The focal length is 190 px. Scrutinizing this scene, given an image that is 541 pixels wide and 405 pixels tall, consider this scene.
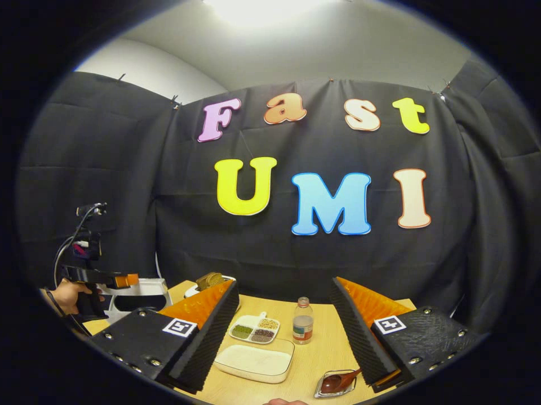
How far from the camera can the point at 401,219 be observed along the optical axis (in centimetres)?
64.5

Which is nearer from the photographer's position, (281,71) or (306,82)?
(306,82)

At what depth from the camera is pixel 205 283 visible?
1.719ft

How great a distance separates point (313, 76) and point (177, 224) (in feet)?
7.593

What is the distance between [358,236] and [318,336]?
496mm

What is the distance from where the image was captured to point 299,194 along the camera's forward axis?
31.45 inches

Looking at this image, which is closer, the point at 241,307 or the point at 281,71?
the point at 241,307

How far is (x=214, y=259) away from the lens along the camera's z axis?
873 mm

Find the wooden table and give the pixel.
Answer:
(310, 360)

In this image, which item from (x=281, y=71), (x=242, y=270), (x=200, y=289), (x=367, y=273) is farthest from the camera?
(x=281, y=71)

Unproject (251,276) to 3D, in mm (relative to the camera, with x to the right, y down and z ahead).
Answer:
(-98, 413, 822)

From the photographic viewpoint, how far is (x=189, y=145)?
95.0 centimetres

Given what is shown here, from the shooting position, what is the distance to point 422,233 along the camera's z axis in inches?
23.52

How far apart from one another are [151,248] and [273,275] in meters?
0.704

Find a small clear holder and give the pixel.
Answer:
(322, 391)

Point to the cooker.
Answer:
(138, 295)

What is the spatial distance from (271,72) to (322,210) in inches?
84.49

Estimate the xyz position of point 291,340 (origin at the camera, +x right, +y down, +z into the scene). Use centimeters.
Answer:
(5.4, 49.8, 41.4)

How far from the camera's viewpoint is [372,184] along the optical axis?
0.712m

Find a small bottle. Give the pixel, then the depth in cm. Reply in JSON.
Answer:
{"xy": [302, 322], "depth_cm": 38.1}

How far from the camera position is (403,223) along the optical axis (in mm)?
640
